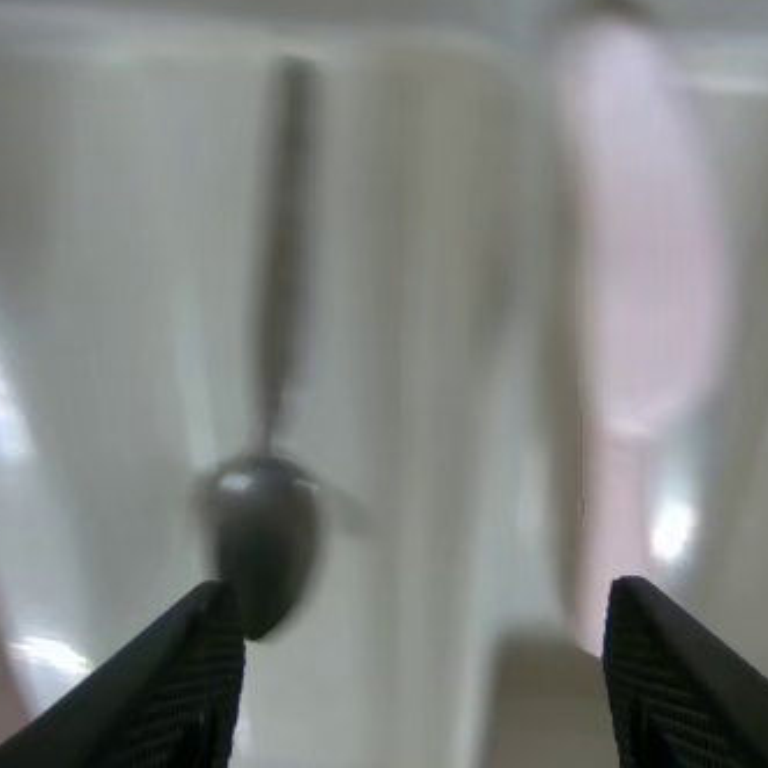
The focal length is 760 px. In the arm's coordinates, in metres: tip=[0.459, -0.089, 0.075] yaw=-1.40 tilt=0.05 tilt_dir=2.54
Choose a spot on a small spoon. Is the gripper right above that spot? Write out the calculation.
Small spoon: pixel (261, 541)
Where the gripper would land: (441, 333)
Offset right in the image ≈ -0.043 m
Offset up in the image ≈ -0.055 m
Image right, in the arm's axes = (cos(yaw), sin(yaw)) = (cos(-1.40), sin(-1.40)) = (0.170, -0.985)
Image up, in the arm's axes = (-sin(yaw), cos(yaw)) = (0.985, 0.170)
Move = offset right * image right + offset up * image up = -0.043 * (0.170, -0.985) + (-0.055) * (0.985, 0.170) = (-0.061, 0.033) m
Target = tip + move = (0.459, -0.089) + (-0.061, 0.033) = (0.398, -0.056) m
Distance to move = sqrt((-0.061)^2 + 0.033^2) = 0.069 m
Lined up (within 0.02 m)? 0.069 >= 0.02, so no
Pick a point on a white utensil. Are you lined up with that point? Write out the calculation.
White utensil: pixel (636, 281)
Where the gripper would land: (441, 333)
Offset right in the image ≈ 0.032 m
Offset up in the image ≈ 0.029 m
Image right, in the arm's axes = (cos(yaw), sin(yaw)) = (cos(-1.40), sin(-1.40)) = (0.170, -0.985)
Image up, in the arm's axes = (-sin(yaw), cos(yaw)) = (0.985, 0.170)
Move = offset right * image right + offset up * image up = 0.032 * (0.170, -0.985) + 0.029 * (0.985, 0.170) = (0.034, -0.027) m
Target = tip + move = (0.459, -0.089) + (0.034, -0.027) = (0.493, -0.116) m
Distance to move = sqrt(0.034^2 + (-0.027)^2) = 0.043 m
Lined up (within 0.02 m)? 0.043 >= 0.02, so no
